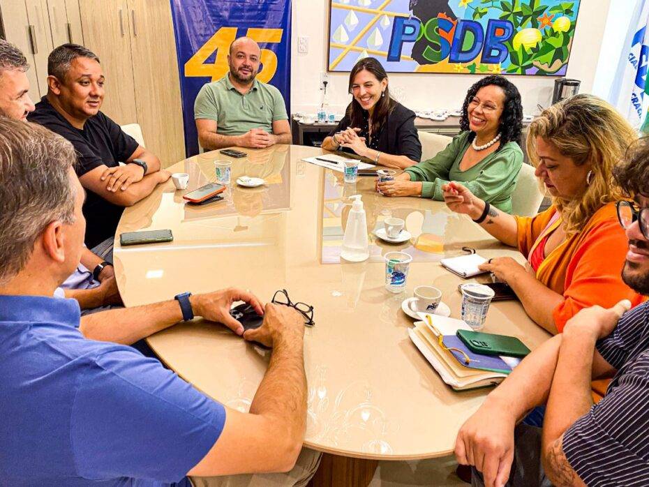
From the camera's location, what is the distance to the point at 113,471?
72cm

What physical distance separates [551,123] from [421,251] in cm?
57

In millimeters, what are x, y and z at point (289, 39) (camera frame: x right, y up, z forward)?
(-316, 1830, 4340)

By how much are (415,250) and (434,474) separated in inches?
31.3

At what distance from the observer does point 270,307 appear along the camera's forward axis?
1212 millimetres

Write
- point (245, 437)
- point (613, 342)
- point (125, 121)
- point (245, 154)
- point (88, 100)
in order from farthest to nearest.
1. point (125, 121)
2. point (245, 154)
3. point (88, 100)
4. point (613, 342)
5. point (245, 437)

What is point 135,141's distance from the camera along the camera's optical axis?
109 inches

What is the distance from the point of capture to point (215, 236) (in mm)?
1791

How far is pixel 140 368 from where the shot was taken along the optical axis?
75 cm

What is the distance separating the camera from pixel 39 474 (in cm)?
70

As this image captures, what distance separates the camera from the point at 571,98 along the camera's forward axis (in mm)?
1450

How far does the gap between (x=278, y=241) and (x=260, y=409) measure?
3.03ft

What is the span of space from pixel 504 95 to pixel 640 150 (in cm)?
146

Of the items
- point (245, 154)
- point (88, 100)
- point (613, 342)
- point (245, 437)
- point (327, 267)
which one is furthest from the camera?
point (245, 154)

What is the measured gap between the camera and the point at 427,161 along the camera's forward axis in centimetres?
268

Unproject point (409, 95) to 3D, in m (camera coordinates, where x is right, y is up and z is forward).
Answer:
(0.82, 1.44, 4.70)

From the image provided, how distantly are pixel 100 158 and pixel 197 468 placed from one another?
76.0 inches

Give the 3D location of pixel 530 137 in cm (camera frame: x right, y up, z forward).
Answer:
(66, 34, 156)

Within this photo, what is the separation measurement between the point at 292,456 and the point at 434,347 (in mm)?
430

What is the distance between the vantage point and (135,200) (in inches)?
85.7

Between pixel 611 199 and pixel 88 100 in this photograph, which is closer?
pixel 611 199

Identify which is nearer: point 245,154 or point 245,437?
point 245,437

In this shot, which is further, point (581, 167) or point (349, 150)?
point (349, 150)
